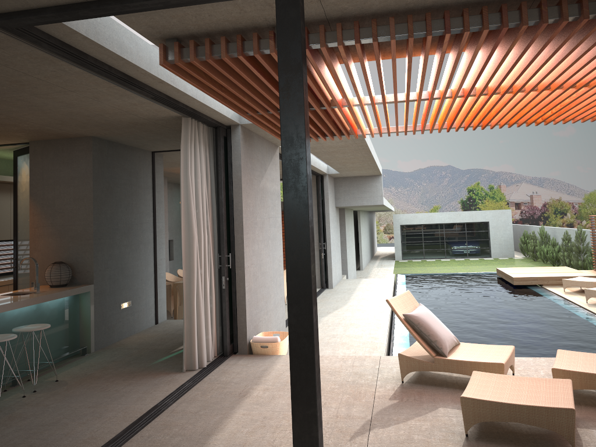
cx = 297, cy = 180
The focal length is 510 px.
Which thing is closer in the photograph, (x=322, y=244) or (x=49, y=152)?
(x=49, y=152)

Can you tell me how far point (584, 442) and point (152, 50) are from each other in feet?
14.8

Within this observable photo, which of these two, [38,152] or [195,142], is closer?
[195,142]

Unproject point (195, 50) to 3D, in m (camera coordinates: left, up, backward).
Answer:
(0.70, 0.89, -3.50)

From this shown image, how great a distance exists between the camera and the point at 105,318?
725cm

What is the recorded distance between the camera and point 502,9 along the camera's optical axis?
310 cm

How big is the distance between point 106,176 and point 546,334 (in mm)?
7258

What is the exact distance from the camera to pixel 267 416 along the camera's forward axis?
14.6 ft

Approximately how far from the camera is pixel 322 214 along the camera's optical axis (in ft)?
48.3

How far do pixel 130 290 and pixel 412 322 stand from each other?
4662 mm

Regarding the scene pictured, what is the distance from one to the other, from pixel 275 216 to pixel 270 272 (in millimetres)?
966

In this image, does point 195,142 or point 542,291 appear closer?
point 195,142

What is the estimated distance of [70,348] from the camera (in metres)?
6.72

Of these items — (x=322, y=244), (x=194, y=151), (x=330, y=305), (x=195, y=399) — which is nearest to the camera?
(x=195, y=399)

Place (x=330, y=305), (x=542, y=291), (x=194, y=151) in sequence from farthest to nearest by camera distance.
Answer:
(x=542, y=291) → (x=330, y=305) → (x=194, y=151)

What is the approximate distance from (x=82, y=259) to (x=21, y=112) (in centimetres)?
236

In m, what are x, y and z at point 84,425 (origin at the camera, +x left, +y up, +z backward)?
(1.81, -2.08, -4.37)

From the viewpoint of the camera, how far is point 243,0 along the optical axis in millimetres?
3009

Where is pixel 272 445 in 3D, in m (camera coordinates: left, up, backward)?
(0.19, -1.99, -3.86)

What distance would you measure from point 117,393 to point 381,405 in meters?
2.63

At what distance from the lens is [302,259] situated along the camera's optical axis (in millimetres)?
2436

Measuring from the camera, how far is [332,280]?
47.9 ft

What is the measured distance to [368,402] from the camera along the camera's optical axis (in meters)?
4.68
